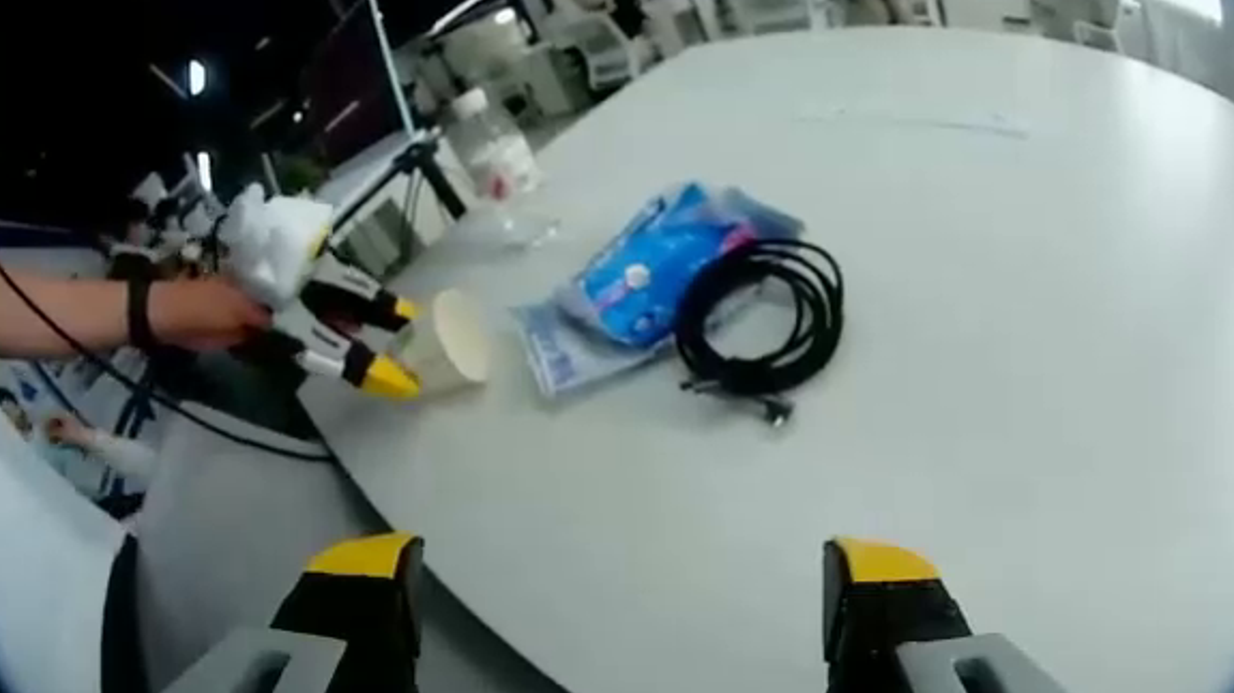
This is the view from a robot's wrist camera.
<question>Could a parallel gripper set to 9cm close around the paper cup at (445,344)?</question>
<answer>Yep</answer>
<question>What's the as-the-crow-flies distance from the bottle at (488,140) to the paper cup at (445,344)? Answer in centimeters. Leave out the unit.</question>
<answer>21.4</answer>
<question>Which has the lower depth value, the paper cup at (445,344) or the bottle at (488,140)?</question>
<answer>paper cup</answer>
